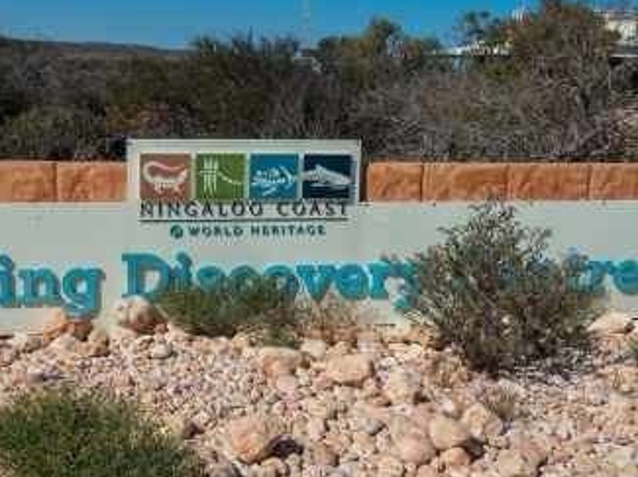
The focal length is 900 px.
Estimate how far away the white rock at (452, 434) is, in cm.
437.9
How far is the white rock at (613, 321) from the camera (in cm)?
643.2
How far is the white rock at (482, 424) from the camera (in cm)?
458.6
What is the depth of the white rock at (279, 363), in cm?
525.8
